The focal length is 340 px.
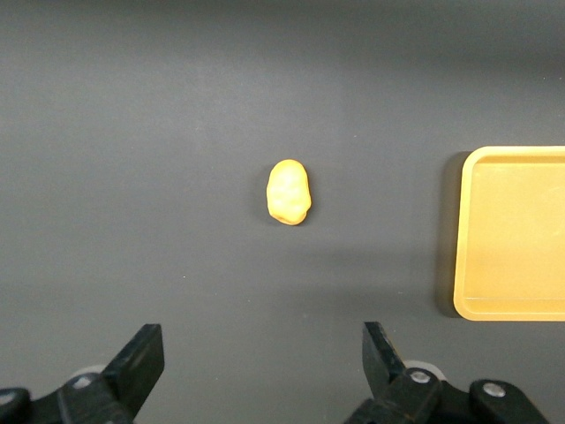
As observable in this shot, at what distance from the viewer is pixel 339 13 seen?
486 millimetres

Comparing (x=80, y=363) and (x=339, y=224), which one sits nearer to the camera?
(x=339, y=224)

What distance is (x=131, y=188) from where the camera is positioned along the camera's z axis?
525 millimetres

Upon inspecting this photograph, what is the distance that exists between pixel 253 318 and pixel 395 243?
255 millimetres

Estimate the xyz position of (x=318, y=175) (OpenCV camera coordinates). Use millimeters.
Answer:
(50, -61, 520)

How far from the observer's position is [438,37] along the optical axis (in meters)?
0.49

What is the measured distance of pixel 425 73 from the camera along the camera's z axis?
496mm

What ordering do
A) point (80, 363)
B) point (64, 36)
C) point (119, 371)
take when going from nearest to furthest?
point (119, 371)
point (64, 36)
point (80, 363)

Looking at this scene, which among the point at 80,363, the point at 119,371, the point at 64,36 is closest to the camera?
the point at 119,371

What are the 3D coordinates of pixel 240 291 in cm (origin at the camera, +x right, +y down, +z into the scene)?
(-7.1, 12.0, 54.7)

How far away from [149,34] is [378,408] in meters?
0.56

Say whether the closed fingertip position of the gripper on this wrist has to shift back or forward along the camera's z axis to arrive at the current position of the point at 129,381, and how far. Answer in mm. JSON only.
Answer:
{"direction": "back", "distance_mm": 45}

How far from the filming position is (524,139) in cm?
50.6

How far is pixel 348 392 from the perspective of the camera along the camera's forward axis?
1.869 ft

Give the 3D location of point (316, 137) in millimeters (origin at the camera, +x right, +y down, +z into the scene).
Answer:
(47, -117, 512)

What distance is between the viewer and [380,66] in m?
0.49

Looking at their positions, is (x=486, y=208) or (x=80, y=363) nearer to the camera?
(x=486, y=208)

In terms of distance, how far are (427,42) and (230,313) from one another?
1.659ft

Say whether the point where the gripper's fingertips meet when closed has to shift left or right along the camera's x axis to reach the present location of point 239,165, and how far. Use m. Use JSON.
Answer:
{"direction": "left", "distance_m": 0.059}

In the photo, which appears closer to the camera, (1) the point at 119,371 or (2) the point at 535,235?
(1) the point at 119,371

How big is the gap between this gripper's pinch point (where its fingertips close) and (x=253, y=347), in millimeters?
427

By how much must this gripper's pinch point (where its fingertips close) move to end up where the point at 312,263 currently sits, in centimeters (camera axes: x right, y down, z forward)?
(5.2, 1.3, 37.5)

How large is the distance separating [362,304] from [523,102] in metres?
0.39

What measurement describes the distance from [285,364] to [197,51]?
0.51m

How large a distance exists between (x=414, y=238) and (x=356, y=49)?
29.4 cm

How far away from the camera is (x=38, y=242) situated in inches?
21.25

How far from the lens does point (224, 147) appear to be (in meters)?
0.52
